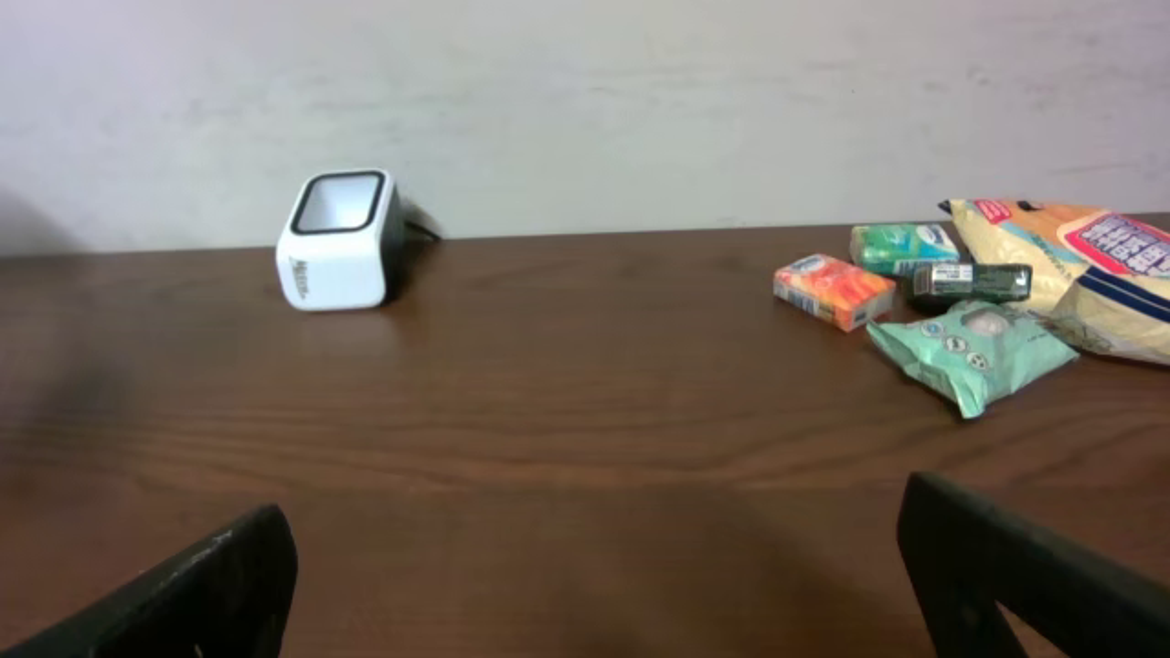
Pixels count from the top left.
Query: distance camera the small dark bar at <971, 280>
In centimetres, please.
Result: 40.4 cm from the camera.
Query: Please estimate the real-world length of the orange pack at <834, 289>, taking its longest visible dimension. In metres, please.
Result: It's 0.082 m long.
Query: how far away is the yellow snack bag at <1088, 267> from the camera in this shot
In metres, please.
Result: About 0.399 m from the camera.
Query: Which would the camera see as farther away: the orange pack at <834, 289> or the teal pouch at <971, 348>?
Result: The orange pack, by depth.
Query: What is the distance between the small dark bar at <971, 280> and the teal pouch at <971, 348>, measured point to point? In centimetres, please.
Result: It comes to 7.8 cm.
